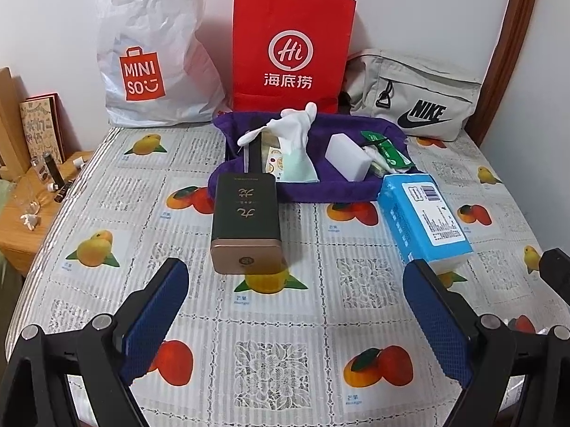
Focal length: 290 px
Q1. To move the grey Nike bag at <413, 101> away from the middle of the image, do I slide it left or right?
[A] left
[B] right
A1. B

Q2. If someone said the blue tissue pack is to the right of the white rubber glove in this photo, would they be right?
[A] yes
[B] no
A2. A

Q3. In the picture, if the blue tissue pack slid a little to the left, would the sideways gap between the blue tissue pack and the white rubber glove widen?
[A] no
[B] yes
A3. A

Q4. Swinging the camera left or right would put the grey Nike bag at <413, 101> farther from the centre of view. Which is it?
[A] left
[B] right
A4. A

